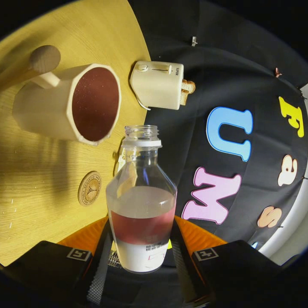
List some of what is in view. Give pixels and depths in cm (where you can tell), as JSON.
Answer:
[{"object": "cream cup", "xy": [68, 103], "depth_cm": 6.3}, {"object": "cream toaster", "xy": [158, 85], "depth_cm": 36.9}, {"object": "wooden table", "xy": [8, 170]}, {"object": "small round wooden coaster", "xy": [89, 188], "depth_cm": 27.4}]

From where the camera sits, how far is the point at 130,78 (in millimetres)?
414

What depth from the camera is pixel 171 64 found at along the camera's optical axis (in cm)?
35.6

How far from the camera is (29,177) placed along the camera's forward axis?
0.133m

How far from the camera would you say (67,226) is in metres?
0.203

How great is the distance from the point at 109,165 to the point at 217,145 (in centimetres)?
56.5

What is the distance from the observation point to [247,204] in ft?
2.115

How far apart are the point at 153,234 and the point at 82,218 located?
0.243 metres

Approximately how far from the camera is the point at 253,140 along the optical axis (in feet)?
2.175

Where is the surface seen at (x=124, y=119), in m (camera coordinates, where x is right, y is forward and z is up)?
(-0.099, 0.461, 0.138)

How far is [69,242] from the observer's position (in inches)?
2.84

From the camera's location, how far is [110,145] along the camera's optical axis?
380 mm

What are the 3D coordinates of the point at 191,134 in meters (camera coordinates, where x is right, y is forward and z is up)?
(0.197, 0.705, 0.119)

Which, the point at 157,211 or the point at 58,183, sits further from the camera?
the point at 58,183

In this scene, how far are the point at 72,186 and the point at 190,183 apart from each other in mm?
584

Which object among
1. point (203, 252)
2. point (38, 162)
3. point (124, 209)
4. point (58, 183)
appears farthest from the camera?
point (58, 183)

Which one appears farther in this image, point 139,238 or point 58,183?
point 58,183

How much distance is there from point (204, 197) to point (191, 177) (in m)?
0.151
